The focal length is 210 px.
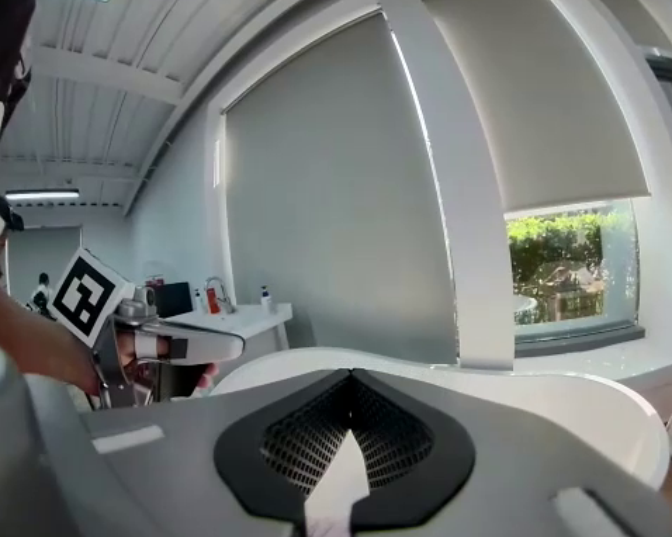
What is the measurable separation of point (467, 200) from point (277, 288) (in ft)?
3.832

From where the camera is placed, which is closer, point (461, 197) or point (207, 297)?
point (461, 197)

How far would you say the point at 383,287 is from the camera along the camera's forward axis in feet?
3.260

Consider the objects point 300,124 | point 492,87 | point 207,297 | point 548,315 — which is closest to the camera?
point 492,87

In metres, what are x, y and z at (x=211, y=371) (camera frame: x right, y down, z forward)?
(-0.134, 0.109, 0.200)

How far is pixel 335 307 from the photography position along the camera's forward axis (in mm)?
1147

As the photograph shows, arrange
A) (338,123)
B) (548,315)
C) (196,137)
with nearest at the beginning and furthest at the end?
(548,315) < (338,123) < (196,137)

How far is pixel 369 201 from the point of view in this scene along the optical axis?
99.0 cm

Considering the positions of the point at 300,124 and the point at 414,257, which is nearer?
the point at 414,257

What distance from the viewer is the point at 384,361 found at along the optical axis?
2.638ft

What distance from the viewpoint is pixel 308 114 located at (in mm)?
1124

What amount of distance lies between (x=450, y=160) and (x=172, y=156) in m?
2.726

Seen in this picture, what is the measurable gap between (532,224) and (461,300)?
589 millimetres

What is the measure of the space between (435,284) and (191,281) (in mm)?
1930

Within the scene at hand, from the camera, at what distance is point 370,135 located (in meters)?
0.947

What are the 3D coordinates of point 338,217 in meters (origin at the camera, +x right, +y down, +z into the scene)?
(0.009, -0.267, 1.085)

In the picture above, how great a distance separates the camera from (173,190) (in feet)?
6.166

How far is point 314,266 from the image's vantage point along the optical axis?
1.192 metres

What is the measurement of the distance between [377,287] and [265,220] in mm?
867

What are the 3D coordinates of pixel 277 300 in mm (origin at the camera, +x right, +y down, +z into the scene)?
(-385, 207, 1377)

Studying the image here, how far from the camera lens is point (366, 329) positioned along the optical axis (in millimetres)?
1062

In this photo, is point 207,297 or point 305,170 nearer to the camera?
point 305,170

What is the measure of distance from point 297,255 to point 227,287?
29.66 inches
